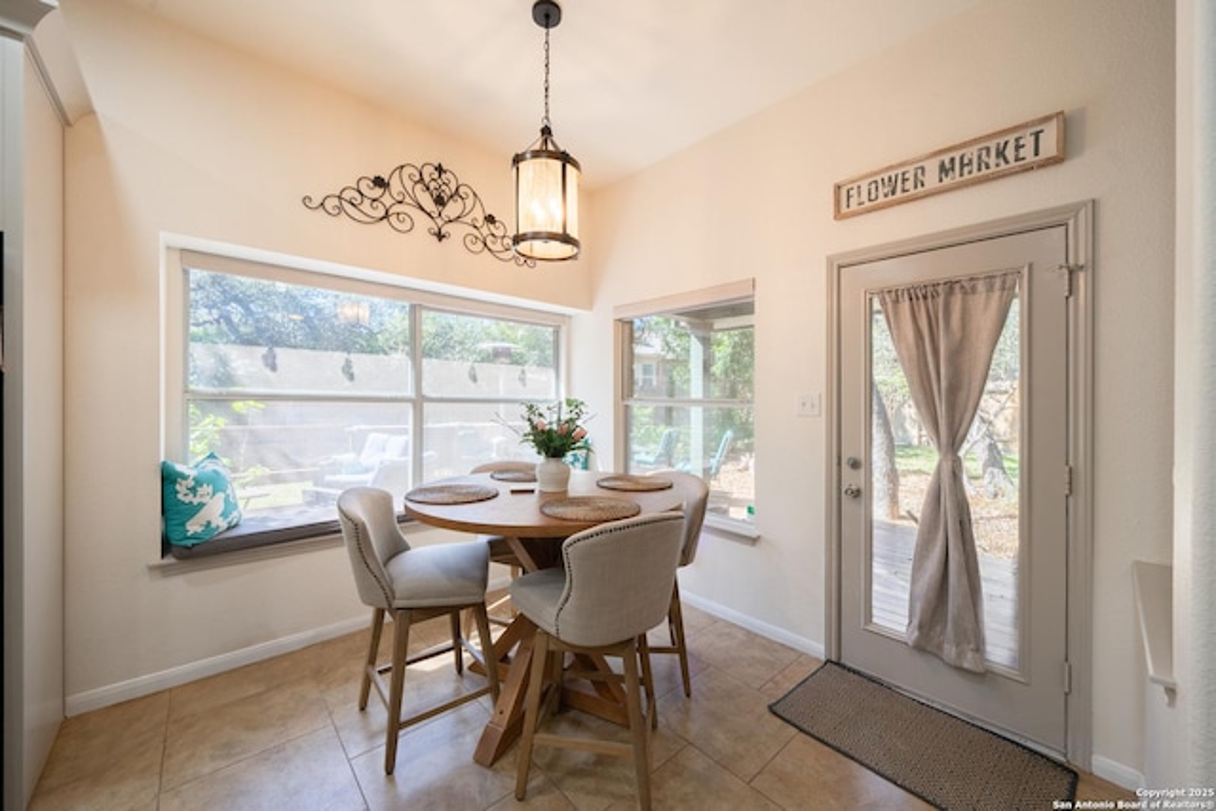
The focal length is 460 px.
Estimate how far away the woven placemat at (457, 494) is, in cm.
196.9
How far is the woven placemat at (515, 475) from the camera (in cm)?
249.4
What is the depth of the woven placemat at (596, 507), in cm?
173.6
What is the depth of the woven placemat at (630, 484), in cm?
227.1
